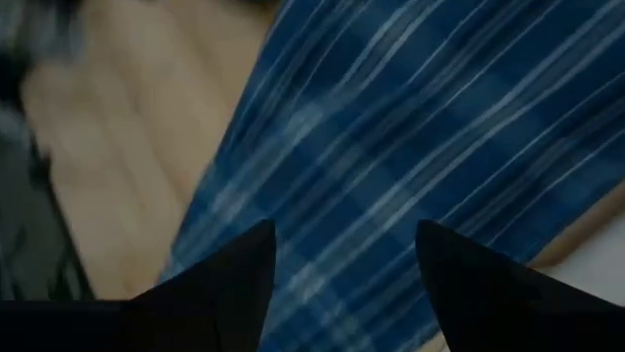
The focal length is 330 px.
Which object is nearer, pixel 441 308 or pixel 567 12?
pixel 441 308

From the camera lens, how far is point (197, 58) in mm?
406

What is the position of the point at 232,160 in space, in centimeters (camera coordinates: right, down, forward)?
(-8.4, -1.6, 34.8)

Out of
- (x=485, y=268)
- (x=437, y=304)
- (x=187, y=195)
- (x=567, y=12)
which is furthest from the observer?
(x=187, y=195)

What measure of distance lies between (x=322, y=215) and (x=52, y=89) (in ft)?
1.66

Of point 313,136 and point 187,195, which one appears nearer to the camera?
point 313,136

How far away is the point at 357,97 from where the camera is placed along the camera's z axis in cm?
29.4

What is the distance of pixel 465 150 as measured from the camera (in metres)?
0.26

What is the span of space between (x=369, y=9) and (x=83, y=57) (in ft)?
1.47

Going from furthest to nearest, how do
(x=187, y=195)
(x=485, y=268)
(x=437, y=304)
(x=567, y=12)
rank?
(x=187, y=195), (x=567, y=12), (x=437, y=304), (x=485, y=268)

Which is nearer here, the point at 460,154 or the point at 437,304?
the point at 437,304

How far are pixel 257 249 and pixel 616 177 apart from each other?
0.896 ft

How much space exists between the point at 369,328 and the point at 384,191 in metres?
0.12

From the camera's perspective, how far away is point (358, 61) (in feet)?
0.96

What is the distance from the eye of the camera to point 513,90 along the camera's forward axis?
245 mm

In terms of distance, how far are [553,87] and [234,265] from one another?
27.0cm

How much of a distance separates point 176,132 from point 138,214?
12.0 centimetres

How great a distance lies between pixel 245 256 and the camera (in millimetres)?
76

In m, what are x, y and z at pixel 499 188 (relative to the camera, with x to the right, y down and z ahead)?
(0.144, 0.009, 0.249)

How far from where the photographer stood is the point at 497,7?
24.7 cm

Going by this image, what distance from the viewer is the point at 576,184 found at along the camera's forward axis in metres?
0.24

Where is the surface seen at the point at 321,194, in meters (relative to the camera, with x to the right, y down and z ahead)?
(0.008, 0.017, 0.310)

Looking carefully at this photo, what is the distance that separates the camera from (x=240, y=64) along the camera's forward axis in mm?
376
